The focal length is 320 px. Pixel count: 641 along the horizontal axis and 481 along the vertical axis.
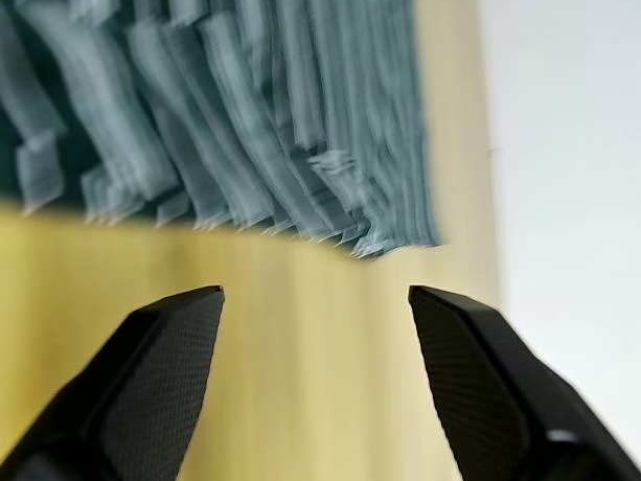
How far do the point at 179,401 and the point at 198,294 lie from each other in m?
0.029

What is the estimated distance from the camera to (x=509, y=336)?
0.064m

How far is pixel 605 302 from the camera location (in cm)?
53.7

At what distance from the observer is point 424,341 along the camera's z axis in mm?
91

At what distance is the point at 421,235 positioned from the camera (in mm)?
341

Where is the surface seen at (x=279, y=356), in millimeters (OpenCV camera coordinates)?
(-24, 67, 181)

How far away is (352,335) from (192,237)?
0.142 metres

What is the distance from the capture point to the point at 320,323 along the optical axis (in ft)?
0.689

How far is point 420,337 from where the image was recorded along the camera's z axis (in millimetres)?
93

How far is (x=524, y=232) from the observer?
2.060 feet

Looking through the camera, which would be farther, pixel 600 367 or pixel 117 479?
pixel 600 367

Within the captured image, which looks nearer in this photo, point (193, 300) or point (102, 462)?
point (102, 462)

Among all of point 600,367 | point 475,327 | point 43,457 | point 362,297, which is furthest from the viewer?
point 600,367

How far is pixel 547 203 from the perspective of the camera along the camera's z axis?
610 millimetres

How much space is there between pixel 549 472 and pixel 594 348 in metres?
0.674

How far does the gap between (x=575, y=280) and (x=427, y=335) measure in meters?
0.641

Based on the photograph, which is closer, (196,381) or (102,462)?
(102,462)

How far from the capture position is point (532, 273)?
609 mm

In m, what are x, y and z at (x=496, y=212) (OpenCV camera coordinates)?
(0.341, -0.053, 0.627)

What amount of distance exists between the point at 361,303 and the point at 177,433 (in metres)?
0.191

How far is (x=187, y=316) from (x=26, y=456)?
0.037 meters

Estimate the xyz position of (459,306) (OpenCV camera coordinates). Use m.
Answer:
(0.032, 0.015, 0.072)

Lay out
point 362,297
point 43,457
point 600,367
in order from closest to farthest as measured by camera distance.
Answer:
point 43,457, point 362,297, point 600,367
